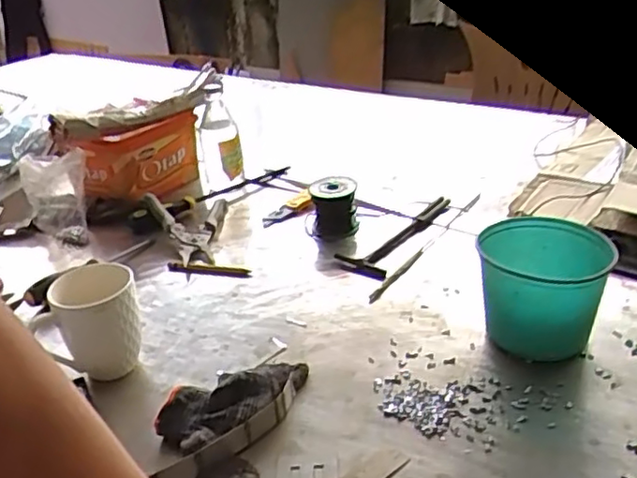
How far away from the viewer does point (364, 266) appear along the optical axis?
86.5 centimetres

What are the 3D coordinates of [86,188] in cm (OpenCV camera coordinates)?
(-38.2, -8.2, 107.5)

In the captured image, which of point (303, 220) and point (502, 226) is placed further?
point (303, 220)

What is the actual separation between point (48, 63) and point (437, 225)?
163.2cm

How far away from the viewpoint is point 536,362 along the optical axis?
0.669 meters

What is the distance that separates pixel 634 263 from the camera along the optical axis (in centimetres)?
82.2

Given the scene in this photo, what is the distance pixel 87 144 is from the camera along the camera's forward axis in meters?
0.991

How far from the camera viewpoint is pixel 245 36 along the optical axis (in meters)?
2.610

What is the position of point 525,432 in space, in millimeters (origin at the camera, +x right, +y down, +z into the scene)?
(188, 175, 591)

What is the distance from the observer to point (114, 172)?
40.25 inches

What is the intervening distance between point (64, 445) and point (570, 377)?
1.785 ft

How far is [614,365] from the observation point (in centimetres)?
65.9

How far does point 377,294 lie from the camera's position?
0.797m

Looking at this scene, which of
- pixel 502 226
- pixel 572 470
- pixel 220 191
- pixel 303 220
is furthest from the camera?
pixel 220 191

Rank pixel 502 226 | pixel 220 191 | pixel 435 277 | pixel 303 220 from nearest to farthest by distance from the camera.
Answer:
pixel 502 226
pixel 435 277
pixel 303 220
pixel 220 191

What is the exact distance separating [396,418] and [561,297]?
0.632 ft

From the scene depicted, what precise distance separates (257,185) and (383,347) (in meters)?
0.502

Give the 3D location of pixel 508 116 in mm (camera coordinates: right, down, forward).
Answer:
(370, -239, 1274)

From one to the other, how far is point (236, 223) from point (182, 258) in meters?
0.148

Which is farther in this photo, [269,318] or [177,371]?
[269,318]

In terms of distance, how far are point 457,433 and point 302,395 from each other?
0.157 m

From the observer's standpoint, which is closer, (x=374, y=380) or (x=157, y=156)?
(x=374, y=380)

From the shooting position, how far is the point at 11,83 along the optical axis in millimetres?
2162
